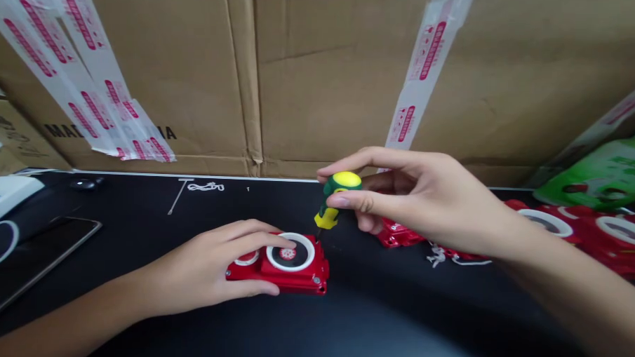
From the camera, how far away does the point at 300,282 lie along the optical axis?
249 mm

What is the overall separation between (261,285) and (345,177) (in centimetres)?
17.6

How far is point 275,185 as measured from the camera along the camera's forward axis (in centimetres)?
43.6

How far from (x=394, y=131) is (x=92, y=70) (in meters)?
0.474

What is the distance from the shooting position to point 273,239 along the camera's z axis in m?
0.236

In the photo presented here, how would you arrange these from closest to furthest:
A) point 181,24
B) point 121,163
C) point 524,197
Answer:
point 181,24 < point 121,163 < point 524,197

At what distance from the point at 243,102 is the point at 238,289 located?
31.9cm

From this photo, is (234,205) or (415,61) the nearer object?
(415,61)

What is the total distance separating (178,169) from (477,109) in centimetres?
55.1

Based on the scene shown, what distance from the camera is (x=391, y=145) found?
16.38 inches

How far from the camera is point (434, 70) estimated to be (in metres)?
0.313

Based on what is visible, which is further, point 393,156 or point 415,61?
point 415,61

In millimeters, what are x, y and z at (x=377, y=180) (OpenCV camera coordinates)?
(52, 1, 207)

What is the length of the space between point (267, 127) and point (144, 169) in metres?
0.288

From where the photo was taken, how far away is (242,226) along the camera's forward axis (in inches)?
9.53

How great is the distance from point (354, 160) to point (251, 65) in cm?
24.3

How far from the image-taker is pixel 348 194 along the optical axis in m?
0.172

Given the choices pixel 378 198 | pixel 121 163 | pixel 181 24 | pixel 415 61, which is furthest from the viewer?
pixel 121 163

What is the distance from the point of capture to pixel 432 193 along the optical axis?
0.545 ft

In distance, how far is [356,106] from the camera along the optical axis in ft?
1.140

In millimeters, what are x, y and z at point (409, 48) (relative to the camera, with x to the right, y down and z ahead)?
(117, -224, 286)

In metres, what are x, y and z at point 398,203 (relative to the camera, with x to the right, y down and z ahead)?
(0.056, 0.023, 0.169)
